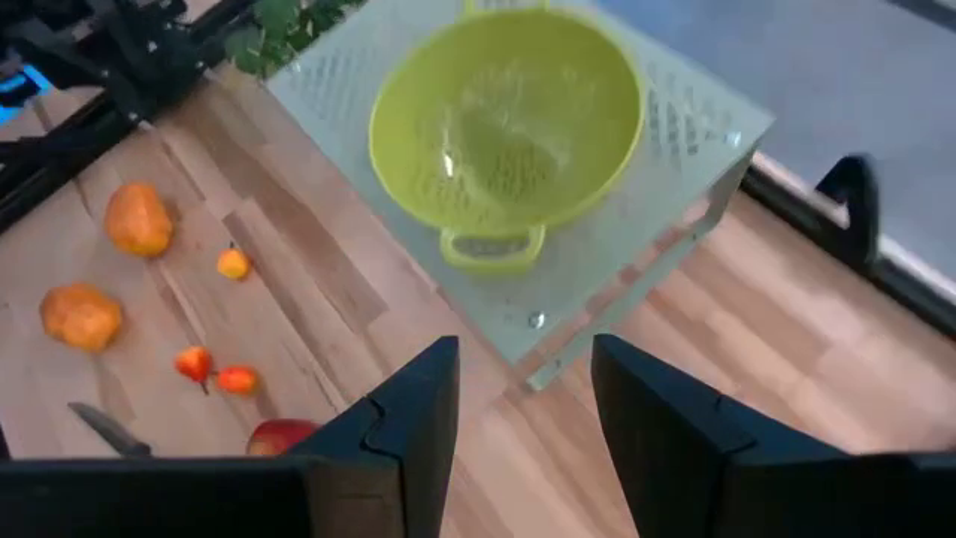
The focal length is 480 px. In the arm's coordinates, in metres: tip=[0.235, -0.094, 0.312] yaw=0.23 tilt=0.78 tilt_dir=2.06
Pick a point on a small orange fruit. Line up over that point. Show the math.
Small orange fruit: at (236, 380)
Spot straight below the gripper: (596, 436)
Gap right in the picture ≈ -0.331 m
Gap up in the picture ≈ 0.051 m
Picture right, in the arm's axes = (cos(yaw), sin(yaw)) = (cos(0.23), sin(0.23)) = (0.974, 0.228)
Picture up, in the arm's axes = (-sin(yaw), cos(yaw)) = (-0.228, 0.974)
Move = gap right × picture right + gap up × picture up = -0.331 × (0.974, 0.228) + 0.051 × (-0.228, 0.974) = (-0.334, -0.026) m
Target = tip + move = (0.235, -0.094) + (-0.334, -0.026) = (-0.099, -0.120) m
Length of the move = √((-0.334)² + (-0.026)²) = 0.335 m
Lined up already (within 0.02 m)? 0.335 ≥ 0.02, so no
